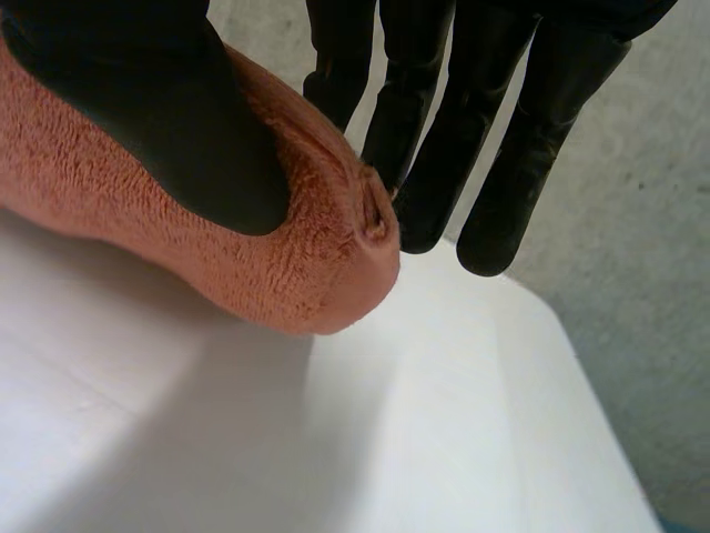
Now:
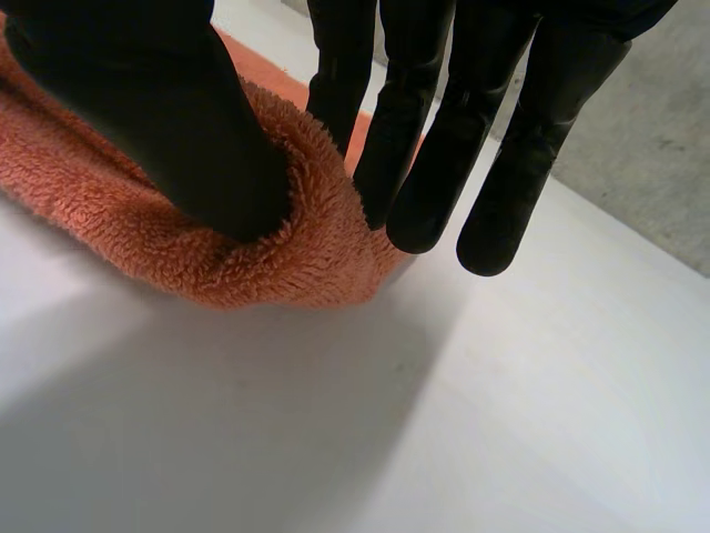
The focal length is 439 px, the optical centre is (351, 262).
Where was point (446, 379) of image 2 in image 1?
[138, 409]
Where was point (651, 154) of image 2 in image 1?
hidden
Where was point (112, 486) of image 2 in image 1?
out of view
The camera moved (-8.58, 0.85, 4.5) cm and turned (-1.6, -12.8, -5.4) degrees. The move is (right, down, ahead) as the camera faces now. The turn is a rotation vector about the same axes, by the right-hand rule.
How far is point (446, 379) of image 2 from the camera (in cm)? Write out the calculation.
Same point in image 1: (138, 409)
Lens distortion: small
Corrected for the turn = (138, 409) rotated by (1.6, 12.8, 5.4) degrees = (239, 370)
Disparity in x = 239 - 446 = -207 px
Pixels from centre = 239 - 351 = -112 px
Depth = (focal length × move right - pixels from centre × move ahead) / disparity = (439 × (-8.58) - (-112) × 4.5) / (-207) = (-3766.62 - (-504)) / (-207) = -3262.62 / (-207) = 15.8 cm
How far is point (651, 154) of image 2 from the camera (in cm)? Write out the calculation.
Same point in image 1: hidden, so can't triangulate
Estimated depth ≈ 55.1 cm
